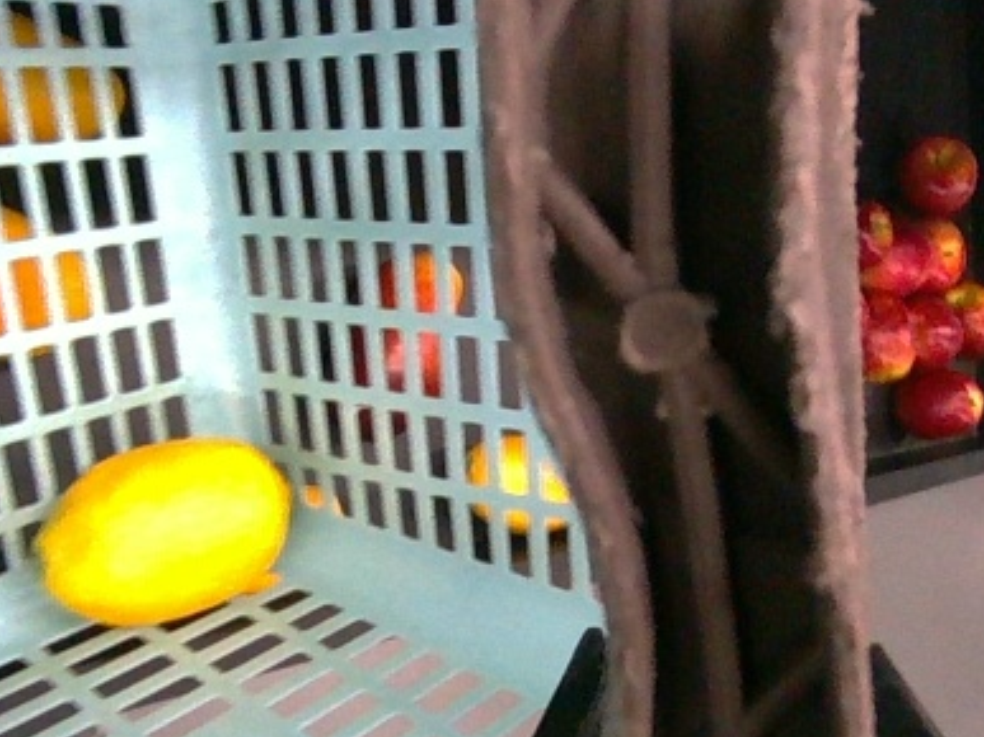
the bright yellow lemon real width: 54 mm
